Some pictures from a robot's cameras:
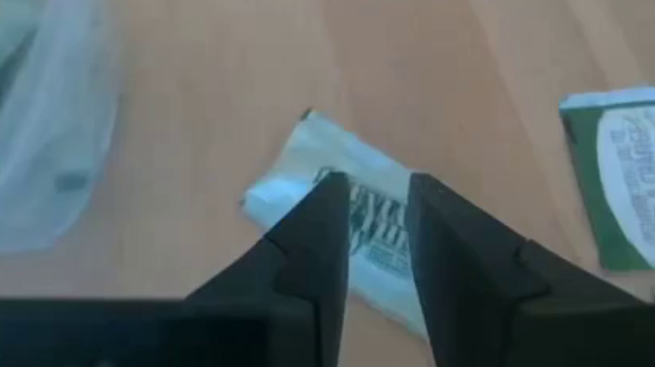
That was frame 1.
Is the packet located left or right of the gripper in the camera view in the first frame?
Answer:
Right.
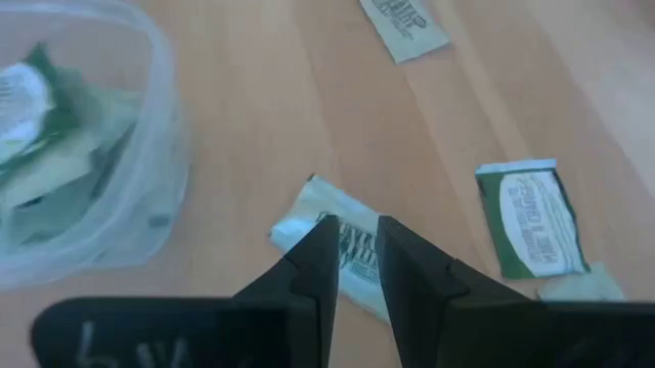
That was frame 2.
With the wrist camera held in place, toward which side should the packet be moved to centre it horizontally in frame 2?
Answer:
Left.
